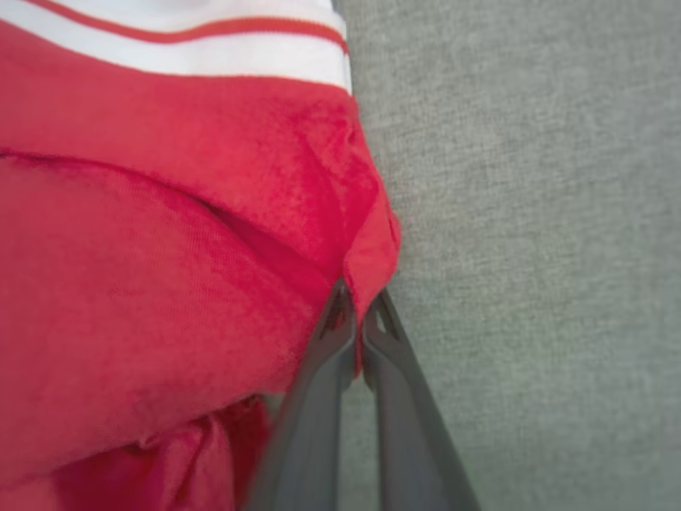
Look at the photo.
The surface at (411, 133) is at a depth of 92 millimetres.
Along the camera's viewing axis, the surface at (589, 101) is 87 millimetres out.
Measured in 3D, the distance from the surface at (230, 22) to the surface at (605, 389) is 140 millimetres.
